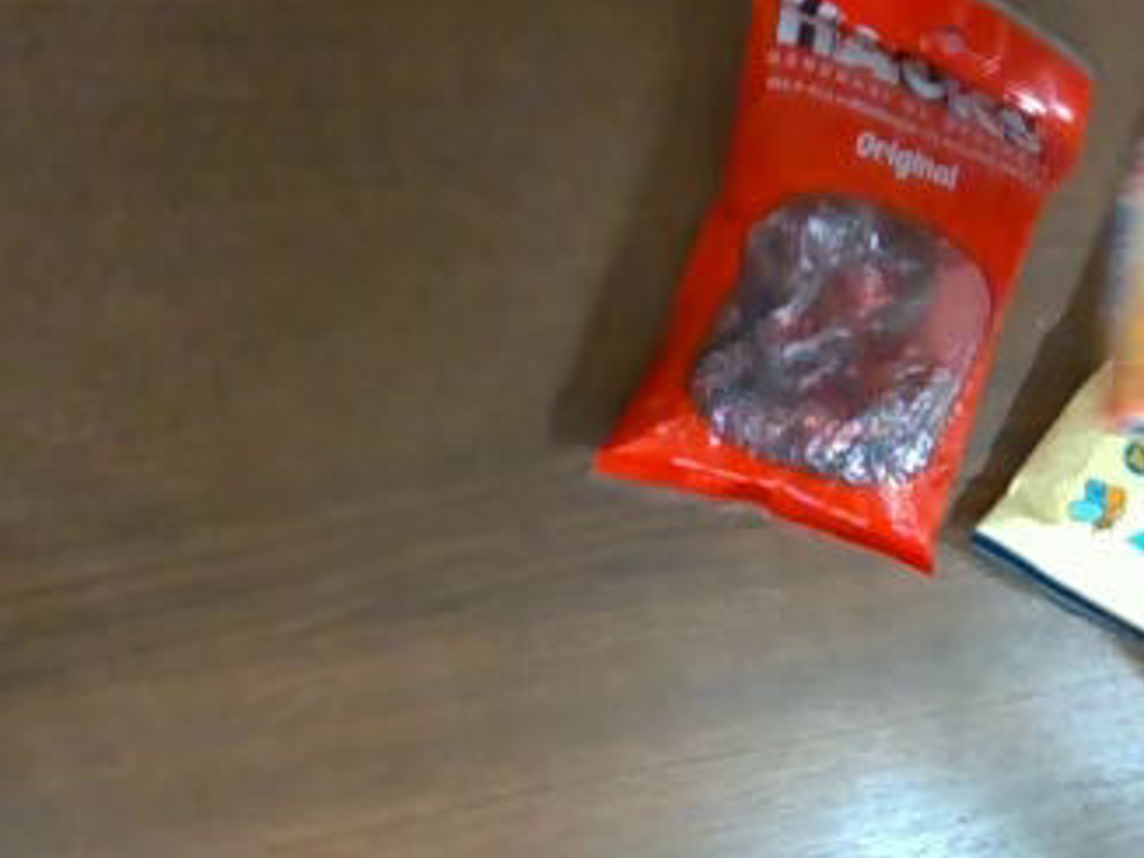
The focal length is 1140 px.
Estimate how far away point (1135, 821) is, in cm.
42.6
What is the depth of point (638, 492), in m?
0.346
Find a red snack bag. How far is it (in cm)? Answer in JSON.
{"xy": [914, 103], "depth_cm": 31.2}
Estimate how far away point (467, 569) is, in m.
0.334
